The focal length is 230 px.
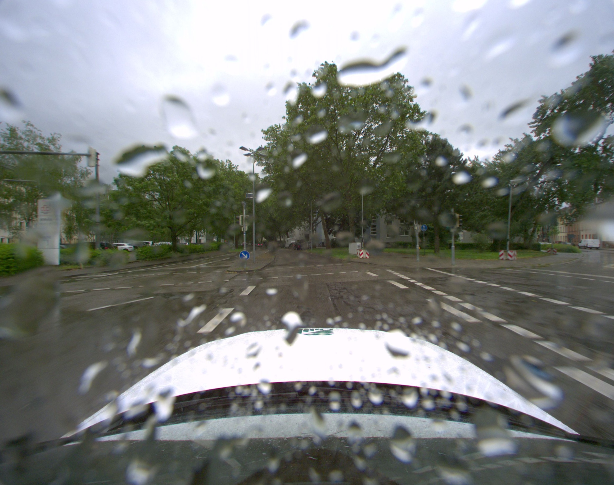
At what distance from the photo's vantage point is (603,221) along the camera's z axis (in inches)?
2175

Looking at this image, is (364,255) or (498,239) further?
(498,239)

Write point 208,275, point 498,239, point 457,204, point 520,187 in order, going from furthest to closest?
point 498,239 → point 520,187 → point 457,204 → point 208,275

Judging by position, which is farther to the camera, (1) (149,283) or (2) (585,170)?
(2) (585,170)

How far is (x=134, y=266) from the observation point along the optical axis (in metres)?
17.1

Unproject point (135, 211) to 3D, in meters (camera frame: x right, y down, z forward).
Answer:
(-17.94, -3.02, 23.43)

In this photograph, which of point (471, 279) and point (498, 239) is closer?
point (471, 279)

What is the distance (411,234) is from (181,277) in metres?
42.5

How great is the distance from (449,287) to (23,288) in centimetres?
1991

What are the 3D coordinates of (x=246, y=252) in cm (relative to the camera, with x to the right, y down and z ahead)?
(-392, 68, 1385)

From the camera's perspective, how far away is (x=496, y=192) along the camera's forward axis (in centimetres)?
3142

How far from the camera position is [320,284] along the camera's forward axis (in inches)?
321

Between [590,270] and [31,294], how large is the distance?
28.9m

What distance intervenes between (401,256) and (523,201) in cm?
2346

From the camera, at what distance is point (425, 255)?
2054 centimetres

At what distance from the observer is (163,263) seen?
812 inches

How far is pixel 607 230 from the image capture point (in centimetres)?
5357

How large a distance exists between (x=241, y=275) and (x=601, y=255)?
3099 inches

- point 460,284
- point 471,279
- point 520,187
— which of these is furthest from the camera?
point 520,187

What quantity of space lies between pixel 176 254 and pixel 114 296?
22625mm

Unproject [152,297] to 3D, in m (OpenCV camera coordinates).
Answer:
(-4.74, 1.64, 6.84)

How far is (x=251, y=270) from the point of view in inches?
540

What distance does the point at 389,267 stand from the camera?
43.7 feet
